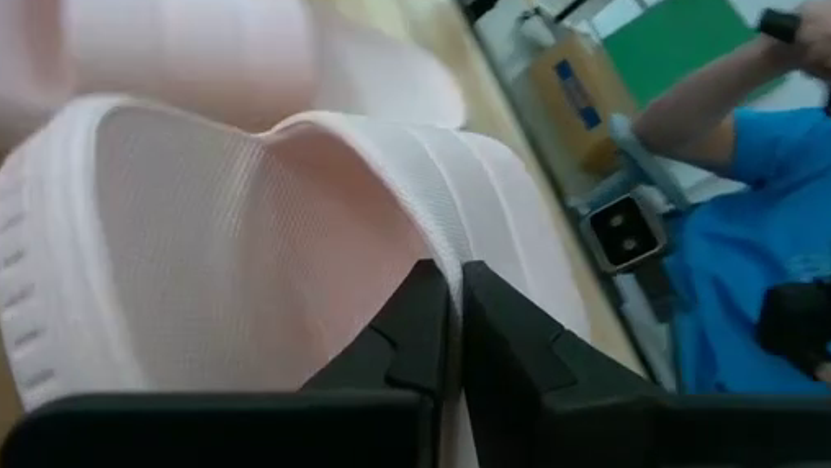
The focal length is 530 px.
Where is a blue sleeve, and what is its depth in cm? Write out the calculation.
Position in the image: (784, 139)
Edge pixels: (781, 112), (783, 178)
Span in the image = sqrt((783 - 781)^2 + (178 - 112)^2) = 66 px
True span ≈ 10.7 cm
Depth = focal length * true span / span in the image = 530 * 10.7 / 66 = 85.9 cm
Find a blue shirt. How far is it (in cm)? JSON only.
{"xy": [826, 218], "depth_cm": 80.2}
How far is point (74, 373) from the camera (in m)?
0.085
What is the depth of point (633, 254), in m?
0.357
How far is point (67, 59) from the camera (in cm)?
14.1
